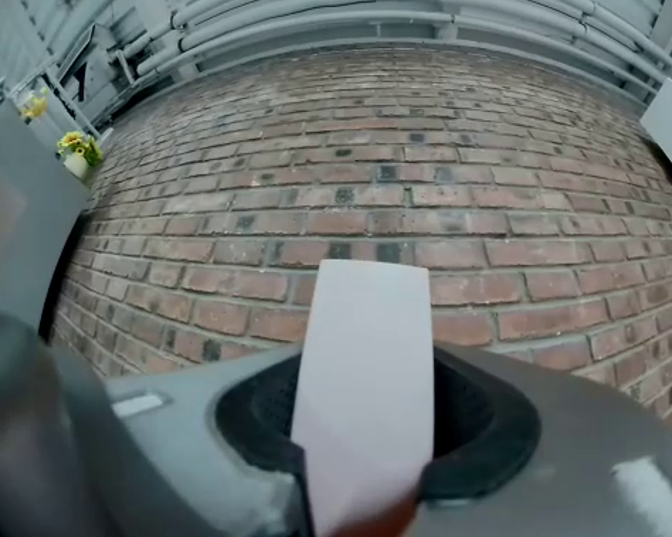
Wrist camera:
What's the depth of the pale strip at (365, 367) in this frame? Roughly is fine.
8 cm

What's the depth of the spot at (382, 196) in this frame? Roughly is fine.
37 cm

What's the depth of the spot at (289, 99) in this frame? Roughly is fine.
58 cm

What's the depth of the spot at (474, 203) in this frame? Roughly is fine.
33 cm

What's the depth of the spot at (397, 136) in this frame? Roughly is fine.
42 cm

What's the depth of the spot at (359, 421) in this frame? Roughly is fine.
7 cm

